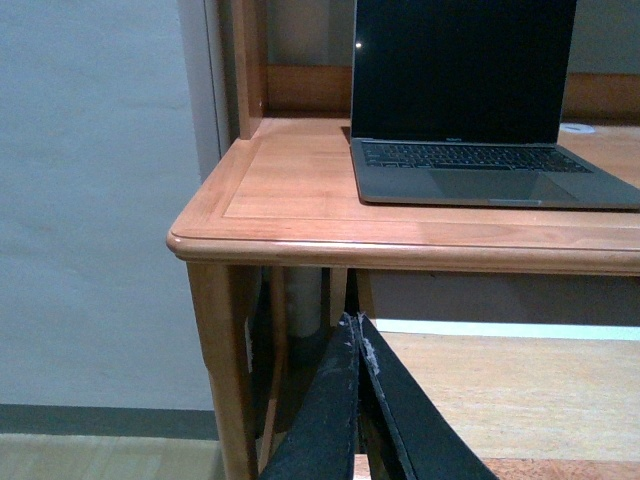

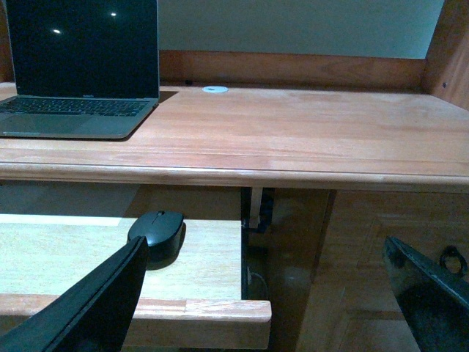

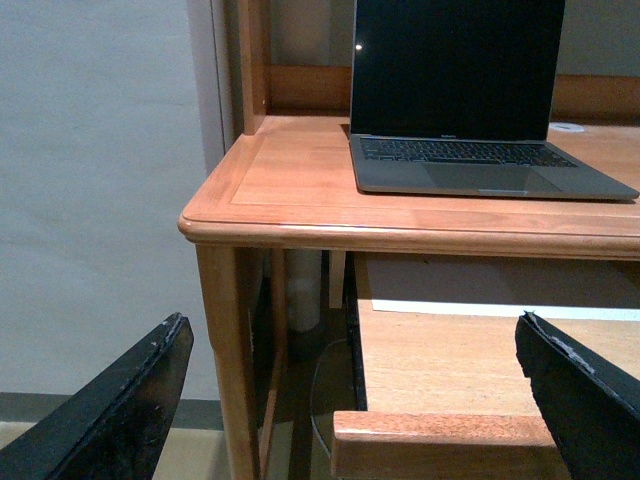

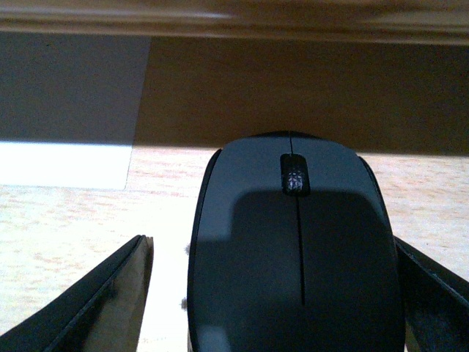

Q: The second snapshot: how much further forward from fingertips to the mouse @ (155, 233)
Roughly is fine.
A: 0.17 m
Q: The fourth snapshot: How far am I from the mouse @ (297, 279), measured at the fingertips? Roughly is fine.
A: 0.03 m
